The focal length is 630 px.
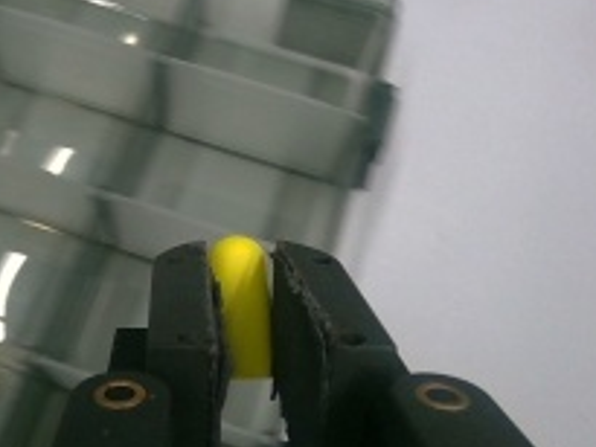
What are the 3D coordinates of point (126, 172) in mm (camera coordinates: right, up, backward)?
(-61, 18, -217)

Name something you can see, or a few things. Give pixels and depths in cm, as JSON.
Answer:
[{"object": "soft yellow earplug", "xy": [239, 303], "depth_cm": 9.5}, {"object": "compartment box", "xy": [7, 169], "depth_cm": 17.2}]

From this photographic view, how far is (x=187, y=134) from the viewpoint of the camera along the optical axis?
8.79 inches

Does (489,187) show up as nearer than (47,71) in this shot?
No

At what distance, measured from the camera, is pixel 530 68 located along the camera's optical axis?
27.1 cm

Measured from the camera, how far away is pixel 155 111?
21.2 cm

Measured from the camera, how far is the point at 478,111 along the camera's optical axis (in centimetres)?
25.8

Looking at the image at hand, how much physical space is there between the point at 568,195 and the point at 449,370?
8.3 centimetres

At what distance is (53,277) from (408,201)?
12.7cm

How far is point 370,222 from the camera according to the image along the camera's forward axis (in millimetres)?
230

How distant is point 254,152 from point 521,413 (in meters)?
0.122

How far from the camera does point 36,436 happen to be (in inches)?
6.96

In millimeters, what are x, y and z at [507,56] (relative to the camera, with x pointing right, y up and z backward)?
(80, 66, -271)

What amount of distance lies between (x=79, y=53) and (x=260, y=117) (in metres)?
0.062

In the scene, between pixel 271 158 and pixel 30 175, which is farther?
pixel 271 158

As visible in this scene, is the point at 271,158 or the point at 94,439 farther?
the point at 271,158

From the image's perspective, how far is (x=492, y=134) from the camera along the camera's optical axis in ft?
0.834

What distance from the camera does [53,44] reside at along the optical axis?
0.196m
